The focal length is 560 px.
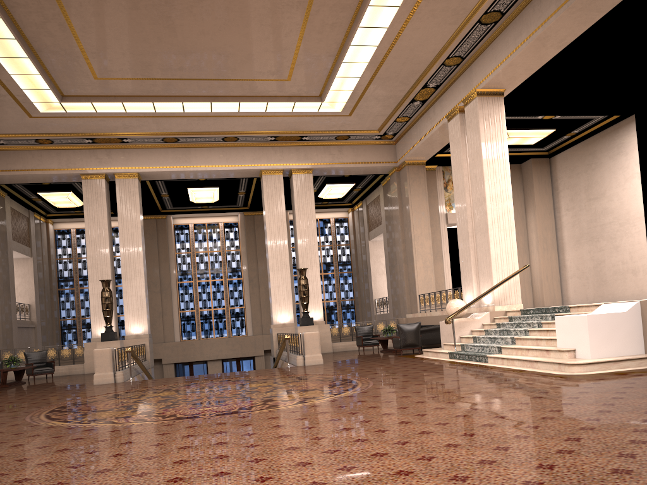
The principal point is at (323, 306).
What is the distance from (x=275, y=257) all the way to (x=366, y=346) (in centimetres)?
431

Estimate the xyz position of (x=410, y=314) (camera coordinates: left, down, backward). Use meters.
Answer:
(-2.98, 0.29, -19.13)

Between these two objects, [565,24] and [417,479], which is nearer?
[417,479]

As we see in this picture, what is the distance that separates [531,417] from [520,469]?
174 centimetres

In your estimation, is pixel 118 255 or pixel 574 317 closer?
pixel 574 317

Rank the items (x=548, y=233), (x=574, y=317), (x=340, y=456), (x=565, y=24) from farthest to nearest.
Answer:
(x=548, y=233) → (x=565, y=24) → (x=574, y=317) → (x=340, y=456)

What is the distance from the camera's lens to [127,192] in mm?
18075

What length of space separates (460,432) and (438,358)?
815cm

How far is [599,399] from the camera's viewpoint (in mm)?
5664

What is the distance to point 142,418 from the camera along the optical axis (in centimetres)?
686

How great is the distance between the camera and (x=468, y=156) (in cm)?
1451

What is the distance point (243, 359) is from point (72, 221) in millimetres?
9696

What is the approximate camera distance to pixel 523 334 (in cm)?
1092

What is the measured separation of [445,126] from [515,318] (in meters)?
6.58

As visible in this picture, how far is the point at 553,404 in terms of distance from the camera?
558cm

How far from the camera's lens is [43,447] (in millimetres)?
5377

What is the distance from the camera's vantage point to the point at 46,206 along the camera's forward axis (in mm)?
22165

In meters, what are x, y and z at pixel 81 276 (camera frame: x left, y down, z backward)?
(10.73, -1.30, -24.64)

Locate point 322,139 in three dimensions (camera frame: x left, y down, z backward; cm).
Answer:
(3, -567, -1887)

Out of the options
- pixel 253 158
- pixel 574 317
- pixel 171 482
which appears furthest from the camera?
pixel 253 158

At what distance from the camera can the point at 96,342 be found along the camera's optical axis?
1618 centimetres

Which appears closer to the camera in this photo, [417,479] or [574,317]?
[417,479]

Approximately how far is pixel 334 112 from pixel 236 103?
3.03 meters
